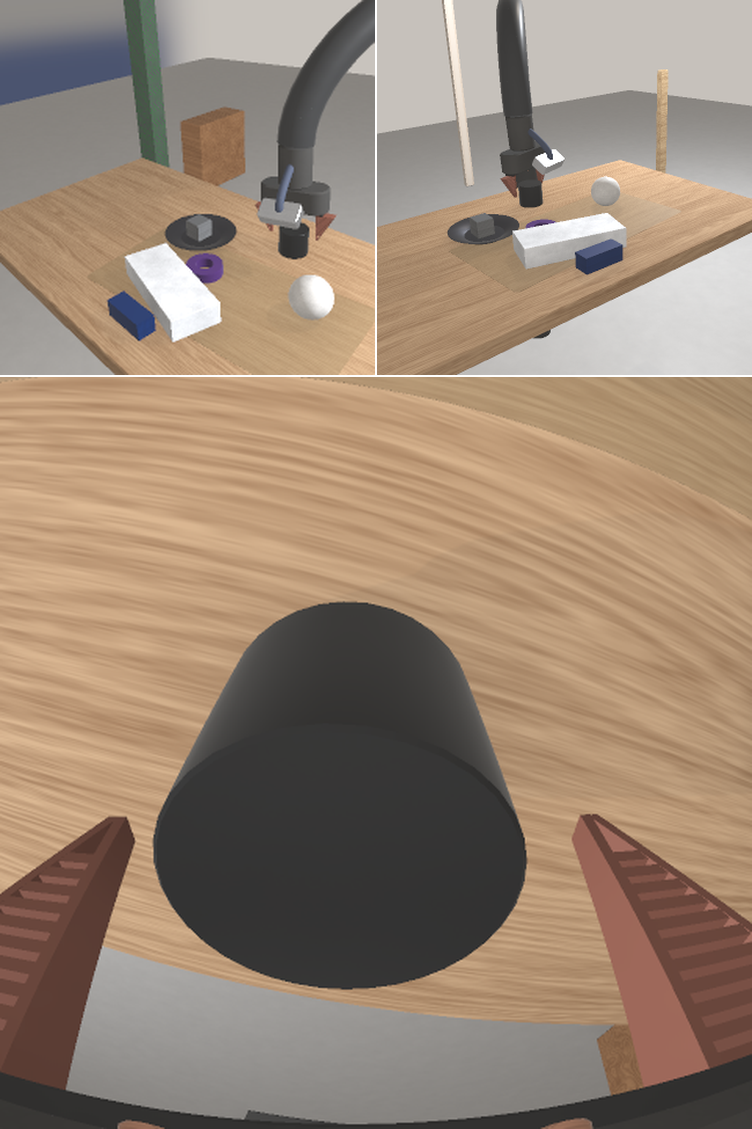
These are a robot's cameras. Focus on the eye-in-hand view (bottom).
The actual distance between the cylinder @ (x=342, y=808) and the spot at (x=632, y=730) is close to 8.7 centimetres.
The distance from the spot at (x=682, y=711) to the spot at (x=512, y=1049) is 188.9 centimetres.
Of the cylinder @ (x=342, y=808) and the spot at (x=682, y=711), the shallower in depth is the cylinder @ (x=342, y=808).
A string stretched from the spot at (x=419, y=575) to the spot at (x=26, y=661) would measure 9.4 centimetres.
